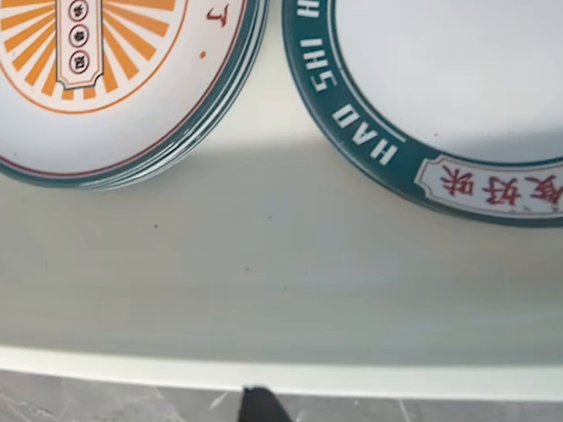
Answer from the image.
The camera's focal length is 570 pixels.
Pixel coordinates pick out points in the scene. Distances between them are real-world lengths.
[request] Let me check the distance from point (500, 356) to point (113, 361). Tell me briefly.
[reply] Approximately 0.128 metres.
[request] Let me check the distance from point (42, 267) to point (238, 112). Tell me briefly.
[reply] Approximately 0.141 metres.
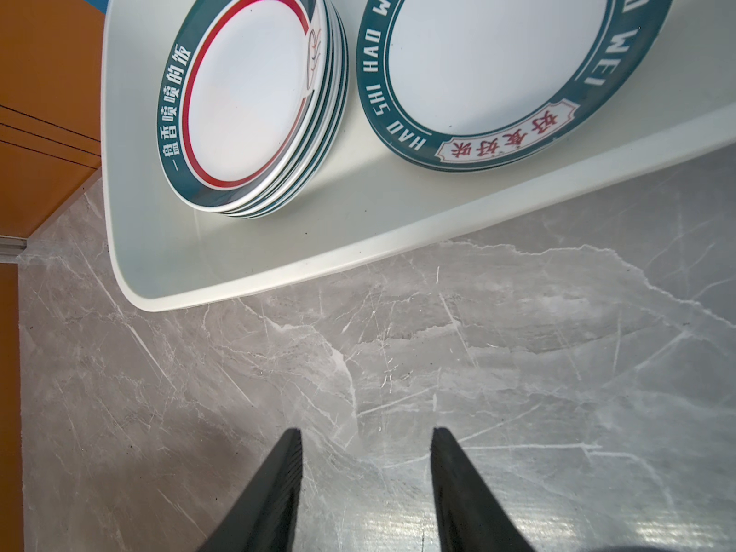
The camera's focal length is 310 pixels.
[request] Let me check the distance from point (87, 442) to point (535, 62). Tell me briefly.
[reply] Approximately 0.674 metres.
[request] Let me check the distance from point (112, 20) to point (237, 88). Tell me briefly.
[reply] Approximately 0.139 metres.
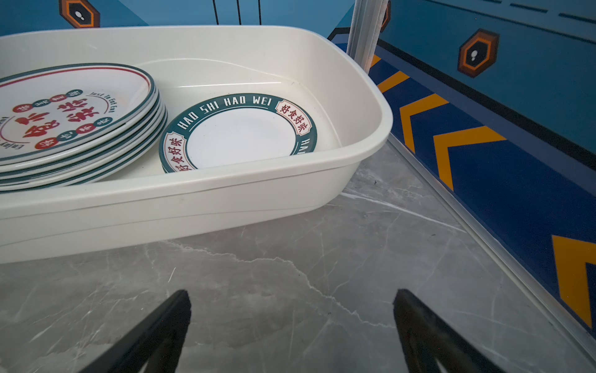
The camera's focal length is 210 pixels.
[request] Let me check the distance from point (327, 354) to point (442, 297). Tell me briefly.
[reply] Approximately 0.104 metres.
[request] Let me check the distance from point (210, 144) to point (101, 345). Tell me briefly.
[reply] Approximately 0.195 metres.
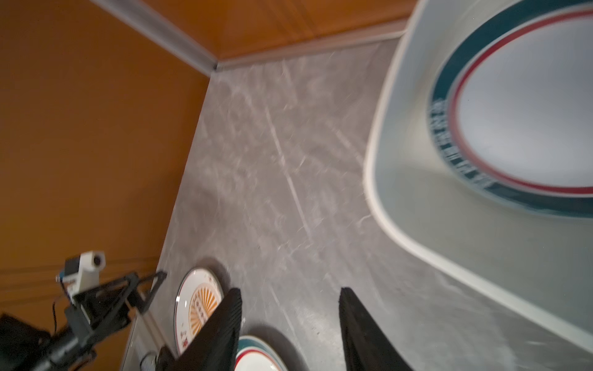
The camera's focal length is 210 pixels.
[request] Let me check the distance from point (102, 80) to point (200, 292). Tell me briefly.
[reply] Approximately 0.531 metres.
[request] Let me check the distance from point (451, 139) to point (70, 347). Tell me briefly.
[reply] Approximately 0.590 metres.
